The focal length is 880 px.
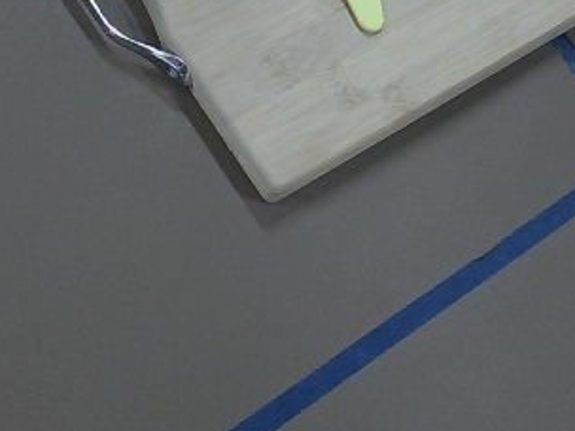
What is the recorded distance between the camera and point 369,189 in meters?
0.367

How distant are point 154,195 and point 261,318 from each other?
64 mm

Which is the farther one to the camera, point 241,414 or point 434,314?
point 434,314

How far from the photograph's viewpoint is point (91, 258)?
1.100 ft

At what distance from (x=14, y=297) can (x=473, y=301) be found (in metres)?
0.181

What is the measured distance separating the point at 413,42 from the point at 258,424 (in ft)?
0.561

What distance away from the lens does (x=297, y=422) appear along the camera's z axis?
33.2 centimetres

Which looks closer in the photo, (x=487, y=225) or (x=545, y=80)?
(x=487, y=225)

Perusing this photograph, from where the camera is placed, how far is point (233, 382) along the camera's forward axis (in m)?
0.332

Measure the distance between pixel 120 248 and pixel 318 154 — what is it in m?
0.086

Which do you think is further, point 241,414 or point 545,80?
point 545,80

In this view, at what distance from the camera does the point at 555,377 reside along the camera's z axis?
0.358 m

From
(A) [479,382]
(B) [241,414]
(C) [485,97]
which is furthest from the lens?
(C) [485,97]

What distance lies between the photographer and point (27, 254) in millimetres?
331

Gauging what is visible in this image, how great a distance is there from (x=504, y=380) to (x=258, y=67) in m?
0.161

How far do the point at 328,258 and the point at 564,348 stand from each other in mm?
105

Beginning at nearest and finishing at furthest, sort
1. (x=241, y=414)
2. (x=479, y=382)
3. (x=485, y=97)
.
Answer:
1. (x=241, y=414)
2. (x=479, y=382)
3. (x=485, y=97)

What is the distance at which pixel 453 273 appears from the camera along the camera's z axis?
36.3 centimetres

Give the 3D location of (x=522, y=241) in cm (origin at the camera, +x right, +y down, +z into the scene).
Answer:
(10.0, 1.1, 37.3)

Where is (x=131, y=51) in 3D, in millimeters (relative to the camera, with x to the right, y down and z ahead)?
(-64, -67, 363)

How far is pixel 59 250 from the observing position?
1.095 feet

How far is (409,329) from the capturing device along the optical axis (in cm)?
35.2

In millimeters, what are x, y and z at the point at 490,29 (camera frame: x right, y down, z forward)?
(89, -81, 384)
